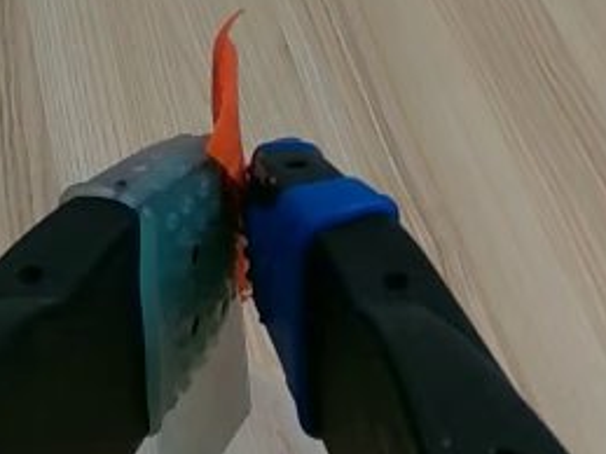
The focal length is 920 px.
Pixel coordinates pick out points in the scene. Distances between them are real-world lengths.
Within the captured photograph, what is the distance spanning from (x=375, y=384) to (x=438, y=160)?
1.424ft

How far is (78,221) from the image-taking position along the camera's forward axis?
102mm

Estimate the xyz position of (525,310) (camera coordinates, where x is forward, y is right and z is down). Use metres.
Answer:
(0.470, 0.114, 0.042)

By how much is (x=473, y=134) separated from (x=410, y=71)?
54 mm

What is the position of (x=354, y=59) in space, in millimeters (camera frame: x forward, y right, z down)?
(531, 30, -98)

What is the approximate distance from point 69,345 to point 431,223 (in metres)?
0.407

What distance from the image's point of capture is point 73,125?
0.467 meters

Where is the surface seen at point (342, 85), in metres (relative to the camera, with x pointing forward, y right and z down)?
(0.520, 0.023, -0.081)

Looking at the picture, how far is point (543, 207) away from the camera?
50.7cm

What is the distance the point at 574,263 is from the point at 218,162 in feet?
1.307

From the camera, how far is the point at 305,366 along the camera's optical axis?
0.363 ft

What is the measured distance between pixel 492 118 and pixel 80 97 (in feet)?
0.765

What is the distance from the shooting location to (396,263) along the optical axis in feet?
0.313

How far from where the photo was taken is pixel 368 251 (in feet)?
0.323

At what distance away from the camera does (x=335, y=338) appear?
98 millimetres

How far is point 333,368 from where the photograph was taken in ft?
0.324

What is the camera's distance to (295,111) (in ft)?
1.649

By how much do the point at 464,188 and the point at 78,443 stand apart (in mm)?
424
